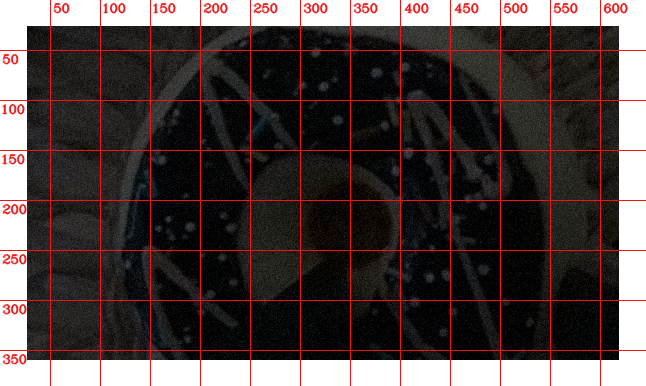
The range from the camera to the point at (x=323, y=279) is 10 cm.
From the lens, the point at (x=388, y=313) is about 10 cm away.
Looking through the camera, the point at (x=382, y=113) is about 10 cm away.
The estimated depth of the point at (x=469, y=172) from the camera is 9 cm.
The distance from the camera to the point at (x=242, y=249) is 11 cm.
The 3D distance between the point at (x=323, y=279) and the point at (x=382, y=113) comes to 3 cm.
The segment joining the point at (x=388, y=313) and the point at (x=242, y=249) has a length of 3 cm.
